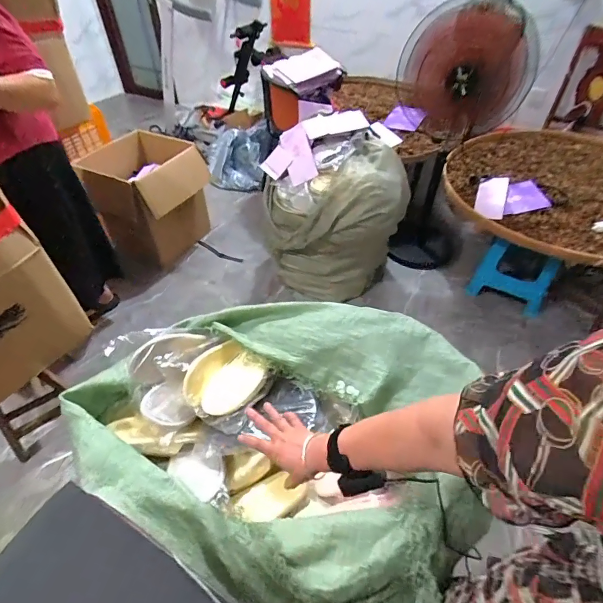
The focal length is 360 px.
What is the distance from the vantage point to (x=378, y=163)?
4.836 feet

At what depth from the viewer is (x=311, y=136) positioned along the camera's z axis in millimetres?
1546

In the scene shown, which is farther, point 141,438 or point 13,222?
point 13,222

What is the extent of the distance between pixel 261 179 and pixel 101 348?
151.7cm

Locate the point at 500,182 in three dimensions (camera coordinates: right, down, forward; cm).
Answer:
(98.4, -58.9, 180.7)

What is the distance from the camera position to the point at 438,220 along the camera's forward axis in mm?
2142

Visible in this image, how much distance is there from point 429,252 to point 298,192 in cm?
99.4

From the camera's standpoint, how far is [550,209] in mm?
1586

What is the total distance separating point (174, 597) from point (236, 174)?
2401mm

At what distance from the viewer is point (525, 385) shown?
262mm

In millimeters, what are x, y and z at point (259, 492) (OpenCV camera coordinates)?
(-89, 404, 770)

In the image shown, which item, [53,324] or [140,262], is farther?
[140,262]

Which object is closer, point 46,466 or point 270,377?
point 270,377

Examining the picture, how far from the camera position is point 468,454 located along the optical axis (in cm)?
31.0

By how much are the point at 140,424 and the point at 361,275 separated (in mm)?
1302

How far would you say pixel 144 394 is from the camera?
0.800 meters

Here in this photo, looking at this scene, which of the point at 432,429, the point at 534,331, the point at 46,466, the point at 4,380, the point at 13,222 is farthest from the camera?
the point at 534,331

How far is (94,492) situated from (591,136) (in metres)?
2.920

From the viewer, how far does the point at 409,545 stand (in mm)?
638

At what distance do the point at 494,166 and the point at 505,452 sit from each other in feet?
6.455

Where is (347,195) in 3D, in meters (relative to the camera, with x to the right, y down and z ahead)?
(0.181, -0.415, 1.427)

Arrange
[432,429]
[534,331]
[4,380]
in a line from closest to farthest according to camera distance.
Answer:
[432,429]
[4,380]
[534,331]

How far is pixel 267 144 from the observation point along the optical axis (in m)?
2.517
